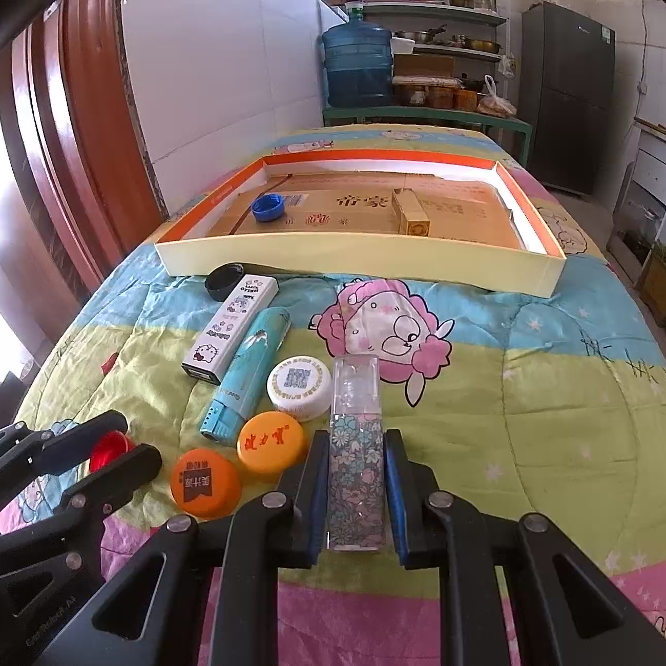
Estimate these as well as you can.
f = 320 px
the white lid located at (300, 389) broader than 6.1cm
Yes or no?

No.

